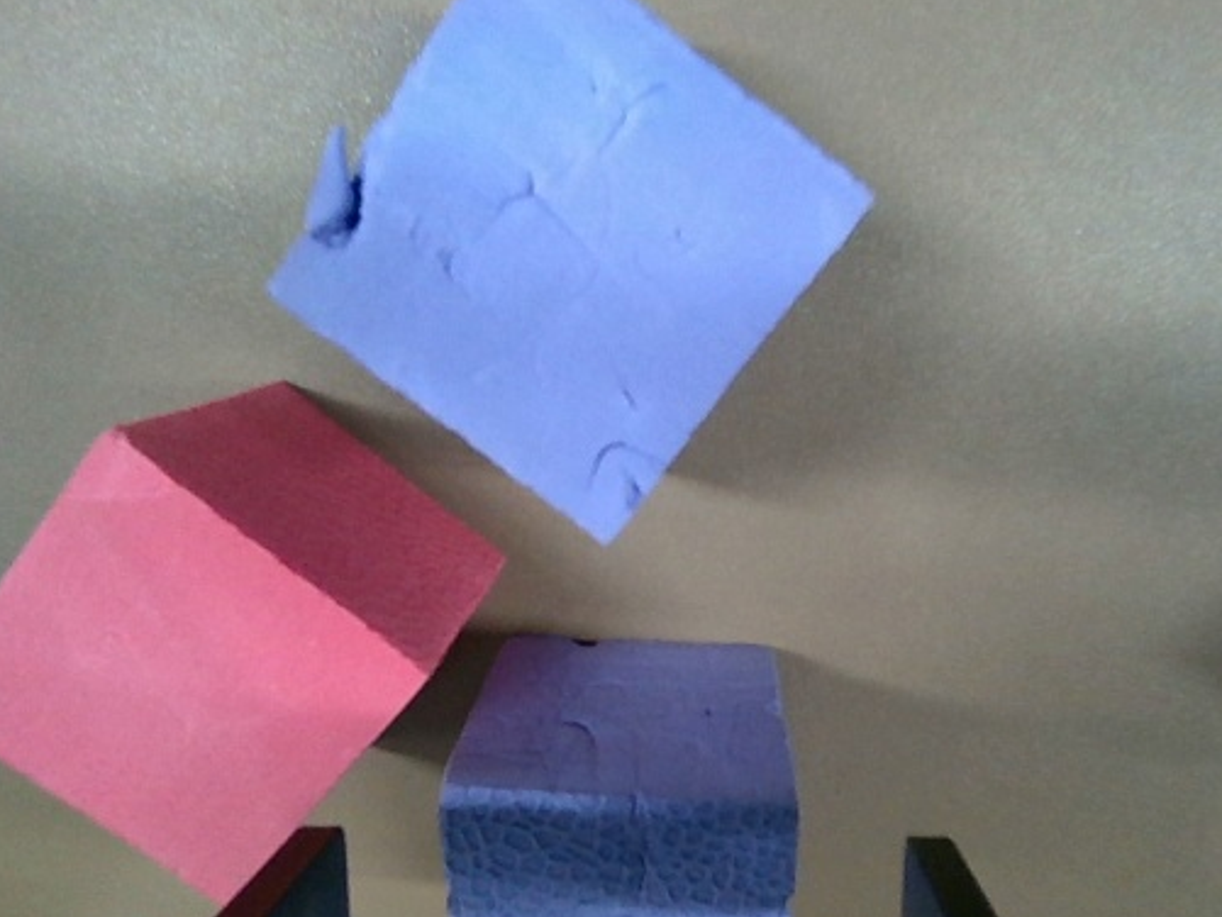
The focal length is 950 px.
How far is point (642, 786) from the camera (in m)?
0.15
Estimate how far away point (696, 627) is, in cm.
20.6
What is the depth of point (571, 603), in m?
0.21
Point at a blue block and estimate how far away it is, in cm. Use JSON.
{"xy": [571, 230], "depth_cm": 12.7}
